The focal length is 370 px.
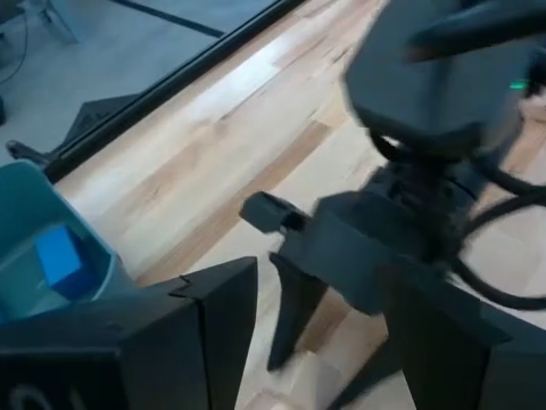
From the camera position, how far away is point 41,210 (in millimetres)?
375

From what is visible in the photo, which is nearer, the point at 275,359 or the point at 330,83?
the point at 275,359

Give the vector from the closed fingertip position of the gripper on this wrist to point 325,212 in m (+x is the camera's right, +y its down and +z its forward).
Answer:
(0.015, -0.016, 0.087)

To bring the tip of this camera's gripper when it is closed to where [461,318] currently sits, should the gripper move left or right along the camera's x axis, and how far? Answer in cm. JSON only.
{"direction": "right", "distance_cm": 2.1}

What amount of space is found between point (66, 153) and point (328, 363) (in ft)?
1.268

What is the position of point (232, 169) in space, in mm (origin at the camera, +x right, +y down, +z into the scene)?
(-44, -39, 403)

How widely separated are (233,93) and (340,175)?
199 mm

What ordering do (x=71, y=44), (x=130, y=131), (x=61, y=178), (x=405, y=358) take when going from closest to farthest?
(x=405, y=358) < (x=61, y=178) < (x=130, y=131) < (x=71, y=44)

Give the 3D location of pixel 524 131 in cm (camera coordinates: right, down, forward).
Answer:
(24.2, -7.0, 34.5)

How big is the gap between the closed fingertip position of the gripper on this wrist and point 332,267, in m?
0.087

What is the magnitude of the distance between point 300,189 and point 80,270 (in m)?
0.211

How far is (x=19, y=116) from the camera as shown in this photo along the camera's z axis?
7.255 feet

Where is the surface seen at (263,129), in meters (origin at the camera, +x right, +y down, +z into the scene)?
(-0.011, -0.087, 0.429)

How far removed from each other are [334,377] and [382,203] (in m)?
0.134

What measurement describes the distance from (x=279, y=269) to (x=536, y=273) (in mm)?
197

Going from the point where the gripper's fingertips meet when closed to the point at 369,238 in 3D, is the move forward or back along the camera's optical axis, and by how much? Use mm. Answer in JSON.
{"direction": "forward", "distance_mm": 72}

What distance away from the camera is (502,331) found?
6.1cm

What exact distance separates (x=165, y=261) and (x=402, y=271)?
0.293 m

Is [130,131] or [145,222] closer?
[145,222]

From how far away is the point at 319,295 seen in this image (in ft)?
0.816

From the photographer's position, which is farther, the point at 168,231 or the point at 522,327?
the point at 168,231

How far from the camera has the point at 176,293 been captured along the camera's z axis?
69mm

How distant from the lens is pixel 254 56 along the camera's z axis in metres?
0.522

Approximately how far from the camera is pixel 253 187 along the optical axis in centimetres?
38.2

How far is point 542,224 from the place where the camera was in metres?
0.291

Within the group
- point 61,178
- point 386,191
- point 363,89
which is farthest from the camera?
point 61,178

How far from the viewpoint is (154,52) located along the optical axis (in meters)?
2.327
